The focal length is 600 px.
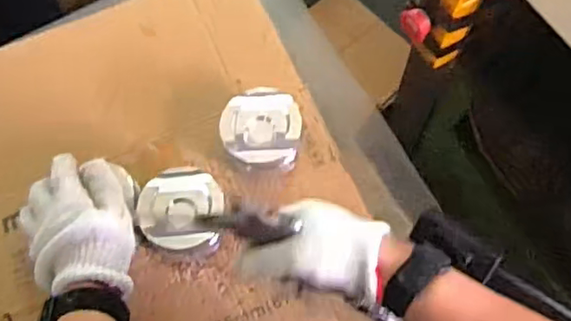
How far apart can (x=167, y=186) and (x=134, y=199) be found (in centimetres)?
3.5

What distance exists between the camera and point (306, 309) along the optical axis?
581 mm

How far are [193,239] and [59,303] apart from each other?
134mm

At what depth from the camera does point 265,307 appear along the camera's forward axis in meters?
0.59

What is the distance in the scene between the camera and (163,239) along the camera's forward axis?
57.3cm

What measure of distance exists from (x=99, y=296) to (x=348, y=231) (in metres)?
0.23

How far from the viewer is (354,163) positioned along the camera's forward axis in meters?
0.65

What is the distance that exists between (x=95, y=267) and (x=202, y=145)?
194mm

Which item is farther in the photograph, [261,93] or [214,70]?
[214,70]

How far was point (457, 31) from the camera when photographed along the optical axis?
0.66 metres

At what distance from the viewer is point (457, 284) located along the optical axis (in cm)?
42.2

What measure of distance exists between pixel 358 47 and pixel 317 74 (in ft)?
3.65

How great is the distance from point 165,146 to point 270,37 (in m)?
0.18

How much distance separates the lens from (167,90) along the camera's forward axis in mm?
727

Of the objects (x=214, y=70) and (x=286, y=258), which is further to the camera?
(x=214, y=70)

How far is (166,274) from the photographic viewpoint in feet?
2.00

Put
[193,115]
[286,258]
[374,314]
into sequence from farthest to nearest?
[193,115] → [374,314] → [286,258]

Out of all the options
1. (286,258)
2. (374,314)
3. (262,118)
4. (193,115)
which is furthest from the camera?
(193,115)

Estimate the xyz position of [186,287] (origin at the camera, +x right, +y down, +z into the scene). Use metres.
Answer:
(-0.101, 0.129, 0.605)

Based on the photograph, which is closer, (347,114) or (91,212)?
(91,212)

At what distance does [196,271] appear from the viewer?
2.005ft

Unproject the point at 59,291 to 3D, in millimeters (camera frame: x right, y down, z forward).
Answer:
(-197, 114, 518)

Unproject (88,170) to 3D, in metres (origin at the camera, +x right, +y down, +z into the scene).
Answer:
(-0.192, 0.010, 0.579)
